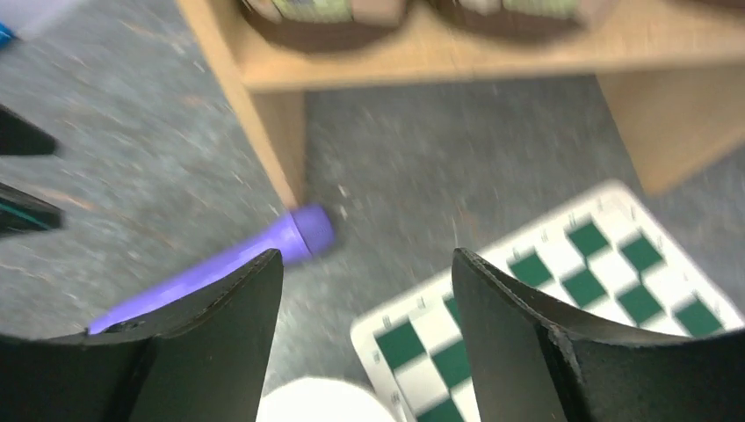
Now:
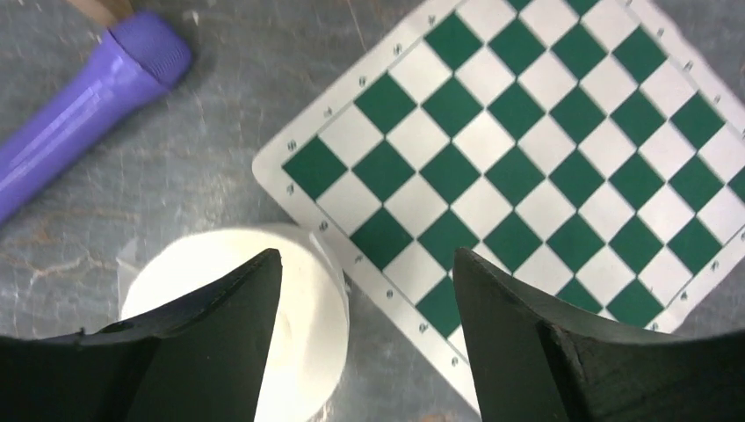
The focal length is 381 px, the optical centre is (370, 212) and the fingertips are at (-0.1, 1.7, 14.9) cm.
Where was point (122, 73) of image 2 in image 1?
[287, 237]
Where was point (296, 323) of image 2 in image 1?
out of view
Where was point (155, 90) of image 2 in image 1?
[300, 252]
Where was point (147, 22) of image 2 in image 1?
[314, 210]
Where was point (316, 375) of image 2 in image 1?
out of view
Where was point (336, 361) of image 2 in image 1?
out of view
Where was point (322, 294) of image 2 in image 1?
out of view
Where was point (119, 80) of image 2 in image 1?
[284, 243]
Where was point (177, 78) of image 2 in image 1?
[318, 248]
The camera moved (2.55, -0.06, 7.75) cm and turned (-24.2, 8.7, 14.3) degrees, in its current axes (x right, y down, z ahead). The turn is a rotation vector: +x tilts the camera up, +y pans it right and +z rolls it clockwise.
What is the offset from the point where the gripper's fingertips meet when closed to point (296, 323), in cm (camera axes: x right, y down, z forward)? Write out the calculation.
In image 1: out of view, so can't triangulate
Depth ~ 19.0 cm
Right of the camera = (x - centre x) * depth / focal length = (296 - 370) * 19.0 / 381 = -3.7 cm
Down from the camera = (y - centre y) * depth / focal length = (323 - 212) * 19.0 / 381 = 5.5 cm
Offset = (right, down, depth) - fingertips = (-3.7, 5.5, 19.0) - (-0.1, 1.7, 14.9) = (-3.6, 3.8, 4.1) cm
Would the fingertips close on that exact spot? no
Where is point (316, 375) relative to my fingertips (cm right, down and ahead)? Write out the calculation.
In image 1: out of view, so can't triangulate
Depth ~ 19.0 cm
Right of the camera = (x - centre x) * depth / focal length = (316 - 370) * 19.0 / 381 = -2.7 cm
Down from the camera = (y - centre y) * depth / focal length = (375 - 212) * 19.0 / 381 = 8.1 cm
Offset = (right, down, depth) - fingertips = (-2.7, 8.1, 19.0) - (-0.1, 1.7, 14.9) = (-2.6, 6.4, 4.1) cm
Would the fingertips close on that exact spot? no
